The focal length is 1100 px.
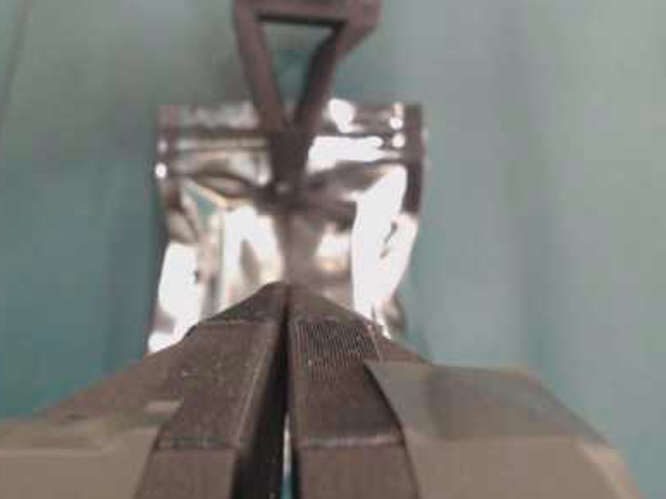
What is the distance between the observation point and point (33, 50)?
0.442 meters

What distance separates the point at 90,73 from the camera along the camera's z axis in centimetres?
43.2

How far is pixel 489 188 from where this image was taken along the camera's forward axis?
0.387m

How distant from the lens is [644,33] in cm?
44.7

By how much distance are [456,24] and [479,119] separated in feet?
0.192

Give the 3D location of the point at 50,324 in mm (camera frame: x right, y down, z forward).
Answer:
(-90, 24, 347)

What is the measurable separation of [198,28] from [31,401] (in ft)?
0.616

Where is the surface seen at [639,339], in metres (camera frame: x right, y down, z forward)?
(0.095, 0.028, 0.342)

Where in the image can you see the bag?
[207,226]

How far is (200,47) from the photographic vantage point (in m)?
0.442

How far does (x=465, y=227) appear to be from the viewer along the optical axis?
375 mm

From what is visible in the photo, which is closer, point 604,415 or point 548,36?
point 604,415

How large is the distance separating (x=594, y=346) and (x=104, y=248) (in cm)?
16.4

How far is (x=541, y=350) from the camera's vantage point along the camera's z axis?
34.0 cm

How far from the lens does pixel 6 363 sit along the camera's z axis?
1.103ft

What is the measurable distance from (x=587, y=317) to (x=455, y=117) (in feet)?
0.336
